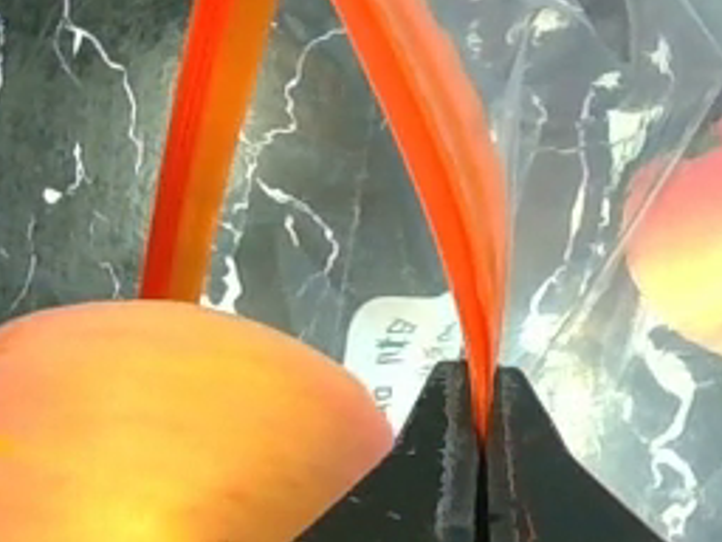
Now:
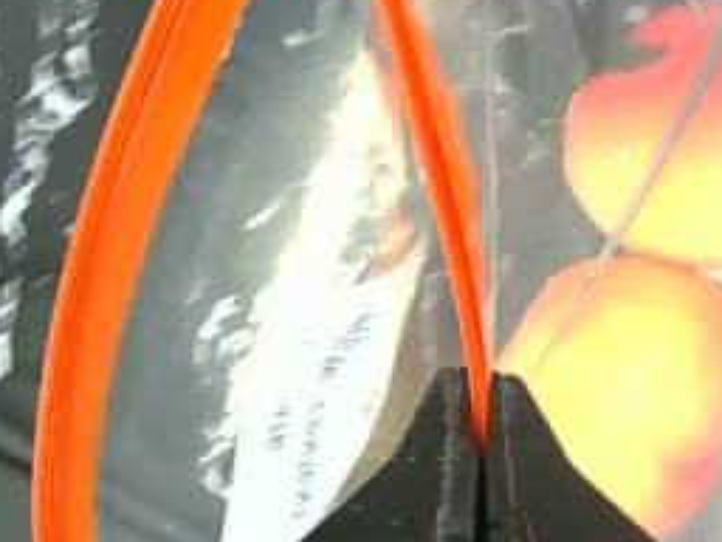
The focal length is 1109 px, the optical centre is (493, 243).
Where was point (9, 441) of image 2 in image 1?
out of view
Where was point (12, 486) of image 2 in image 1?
out of view
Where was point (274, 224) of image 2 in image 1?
hidden
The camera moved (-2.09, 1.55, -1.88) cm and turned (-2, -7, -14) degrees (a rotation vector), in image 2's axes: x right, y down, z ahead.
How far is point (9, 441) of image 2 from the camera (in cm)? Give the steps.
In image 1: out of view, so can't triangulate
Depth by eye ≈ 50.7 cm
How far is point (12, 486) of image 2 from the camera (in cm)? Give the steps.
In image 1: out of view, so can't triangulate
Depth by eye ≈ 51.0 cm
